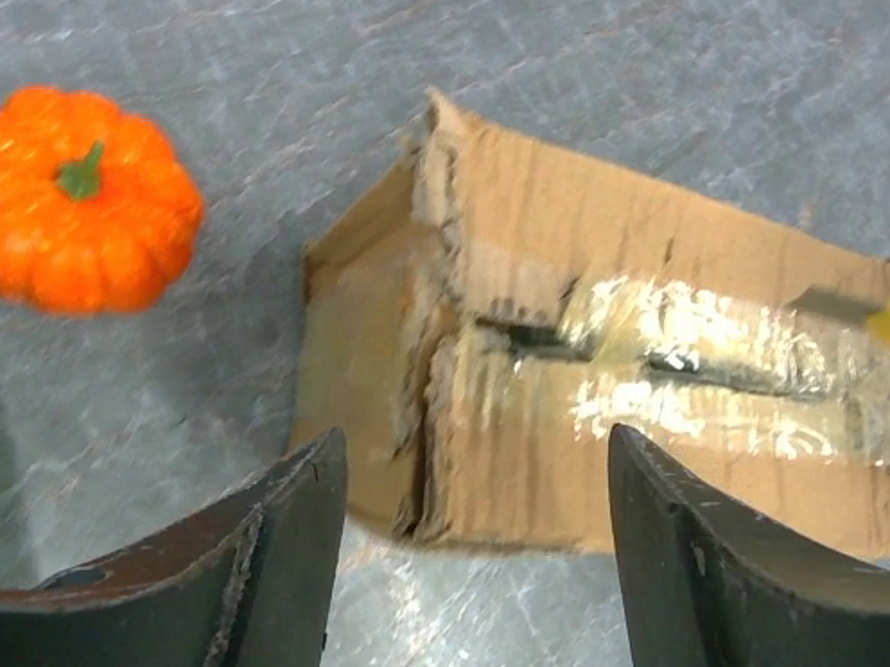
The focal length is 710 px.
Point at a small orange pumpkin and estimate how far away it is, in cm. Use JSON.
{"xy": [70, 210], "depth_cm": 22.6}
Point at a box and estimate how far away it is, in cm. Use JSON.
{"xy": [521, 296], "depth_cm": 20.4}
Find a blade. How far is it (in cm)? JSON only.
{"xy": [853, 314], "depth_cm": 16.8}
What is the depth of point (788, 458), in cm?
24.2
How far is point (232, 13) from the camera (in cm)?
31.2
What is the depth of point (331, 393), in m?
0.252
